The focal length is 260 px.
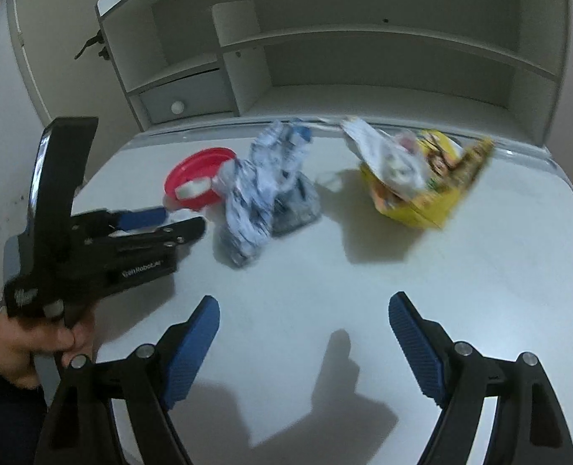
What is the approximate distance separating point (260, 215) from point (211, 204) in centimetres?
8.2

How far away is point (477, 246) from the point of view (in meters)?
0.175

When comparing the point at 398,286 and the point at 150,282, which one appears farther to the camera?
the point at 150,282

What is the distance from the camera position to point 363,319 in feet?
0.527

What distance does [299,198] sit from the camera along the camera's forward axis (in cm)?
22.3

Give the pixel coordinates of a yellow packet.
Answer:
(425, 184)

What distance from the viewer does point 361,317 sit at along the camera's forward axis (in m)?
0.162

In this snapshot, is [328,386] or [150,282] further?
[150,282]

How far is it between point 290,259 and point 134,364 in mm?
152

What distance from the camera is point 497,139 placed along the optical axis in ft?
0.872

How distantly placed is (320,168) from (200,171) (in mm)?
147

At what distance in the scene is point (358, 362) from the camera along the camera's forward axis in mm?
142

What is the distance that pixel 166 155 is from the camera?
397 mm

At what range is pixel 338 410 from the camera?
124 millimetres

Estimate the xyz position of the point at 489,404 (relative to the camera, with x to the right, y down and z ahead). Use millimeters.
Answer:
(129, 113, 98)

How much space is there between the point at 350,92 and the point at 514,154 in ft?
1.020

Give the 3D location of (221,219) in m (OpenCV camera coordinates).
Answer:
(-0.065, -0.013, 0.251)

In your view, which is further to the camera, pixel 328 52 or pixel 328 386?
pixel 328 52
